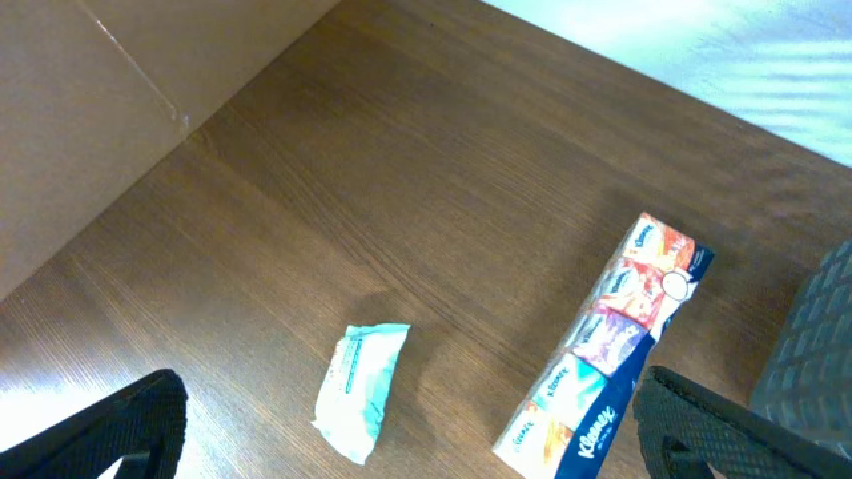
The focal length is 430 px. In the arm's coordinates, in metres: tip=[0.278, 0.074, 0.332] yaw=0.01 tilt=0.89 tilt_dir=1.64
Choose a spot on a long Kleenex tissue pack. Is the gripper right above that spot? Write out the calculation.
Long Kleenex tissue pack: pixel (554, 441)
Where the gripper would land: (447, 427)
Offset right in the image ≈ 0.087 m
Offset up in the image ≈ -0.011 m
Image right, in the arm's axes = (cos(yaw), sin(yaw)) = (cos(0.01), sin(0.01)) = (1.000, 0.010)
Image up, in the arm's axes = (-sin(yaw), cos(yaw)) = (-0.010, 1.000)
Move = offset right × image right + offset up × image up = 0.087 × (1.000, 0.010) + (-0.011) × (-0.010, 1.000) = (0.087, -0.010) m
Goal = tip + move = (0.278, 0.074) + (0.087, -0.010) = (0.365, 0.064) m
Length of the move = √(0.087² + (-0.010)²) = 0.088 m
Lined up (within 0.02 m)? 0.088 ≥ 0.02, so no
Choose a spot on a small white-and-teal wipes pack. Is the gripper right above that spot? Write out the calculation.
Small white-and-teal wipes pack: pixel (356, 385)
Where the gripper would land: (447, 427)
Offset right in the image ≈ -0.082 m
Offset up in the image ≈ 0.033 m
Image right, in the arm's axes = (cos(yaw), sin(yaw)) = (cos(0.01), sin(0.01)) = (1.000, 0.010)
Image up, in the arm's axes = (-sin(yaw), cos(yaw)) = (-0.010, 1.000)
Move = offset right × image right + offset up × image up = -0.082 × (1.000, 0.010) + 0.033 × (-0.010, 1.000) = (-0.082, 0.032) m
Goal = tip + move = (0.278, 0.074) + (-0.082, 0.032) = (0.196, 0.106) m
Length of the move = √((-0.082)² + 0.032²) = 0.088 m
Lined up (within 0.02 m)? 0.088 ≥ 0.02, so no
